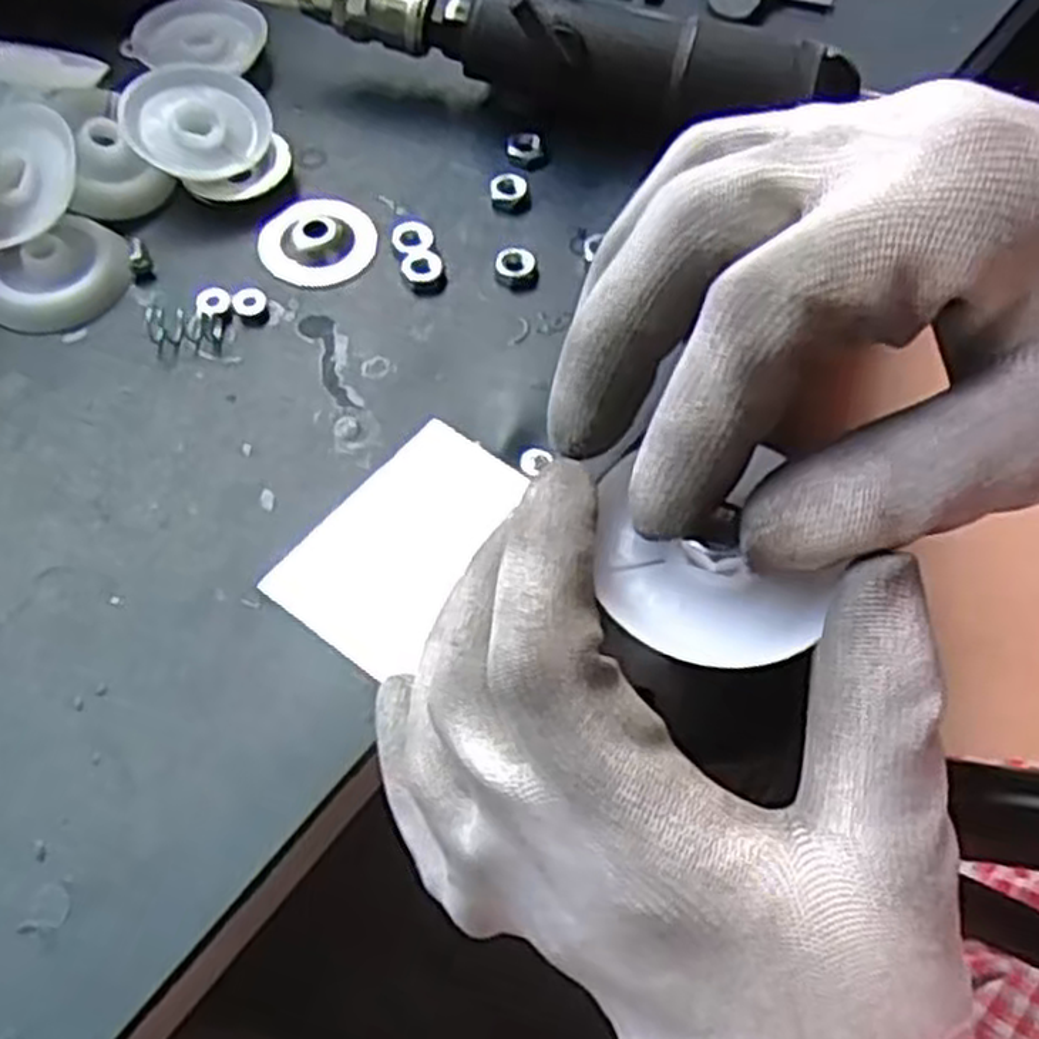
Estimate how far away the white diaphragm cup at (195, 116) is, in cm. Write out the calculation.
Endpoints: (118, 123), (273, 123)
Physical size ≈ 5.5 cm
Apparent size = 273 − 118 = 155 px
Focal length ≈ 1030 px
Depth = focal length × physical size ÷ apparent size = 1030 × 5.5 ÷ 155 = 36.5 cm
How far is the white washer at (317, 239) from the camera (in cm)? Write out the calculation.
Endpoints: (257, 242), (378, 242)
Physical size ≈ 4.2 cm
Apparent size = 378 − 257 = 121 px
Depth = focal length × physical size ÷ apparent size = 1030 × 4.2 ÷ 121 = 35.8 cm
